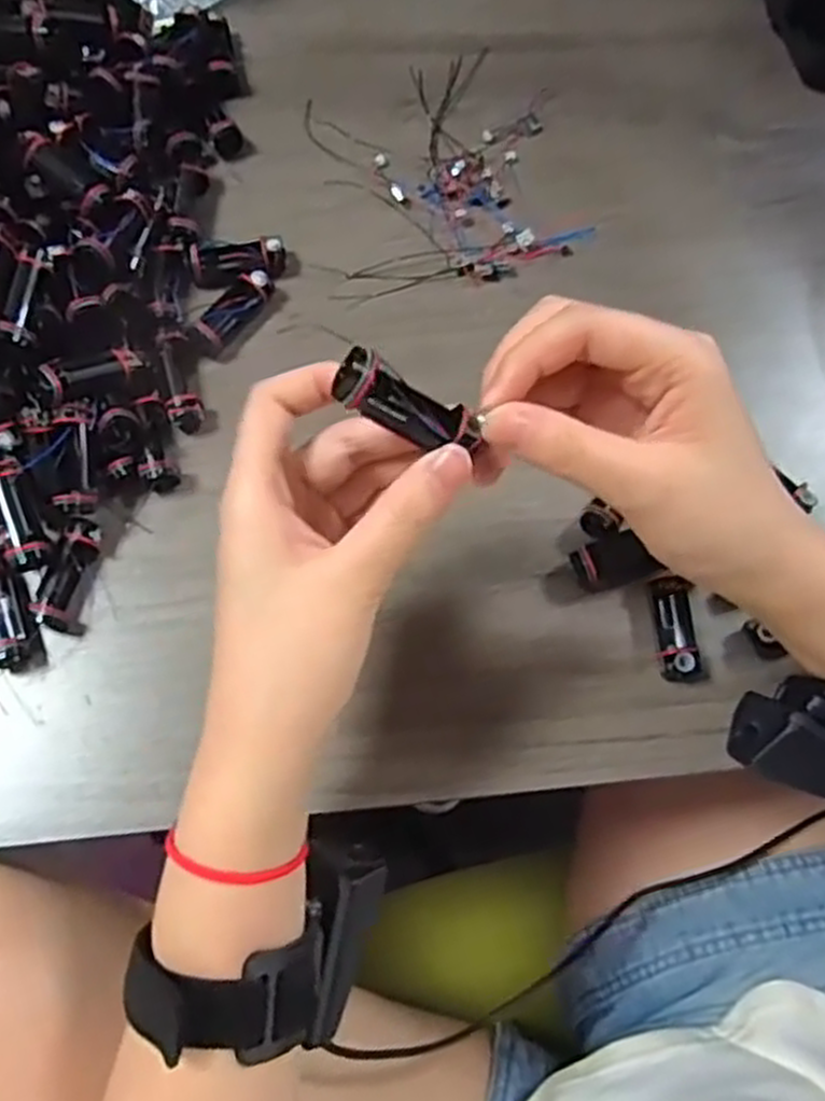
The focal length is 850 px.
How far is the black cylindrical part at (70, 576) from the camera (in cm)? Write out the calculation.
Edges: (81, 518), (56, 632)
Actual size ≈ 5.1 cm
Size in the image = √((81 − 56)² + (632 − 518)²) = 117 px
Depth = focal length × actual size ÷ size in the image = 850 × 5.1 ÷ 117 = 37.1 cm
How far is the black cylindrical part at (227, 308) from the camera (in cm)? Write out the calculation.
Edges: (199, 346), (269, 276)
Actual size ≈ 4.9 cm
Size in the image = √((269 − 199)² + (346 − 276)²) = 99 px
Depth = focal length × actual size ÷ size in the image = 850 × 4.9 ÷ 99 = 42.1 cm
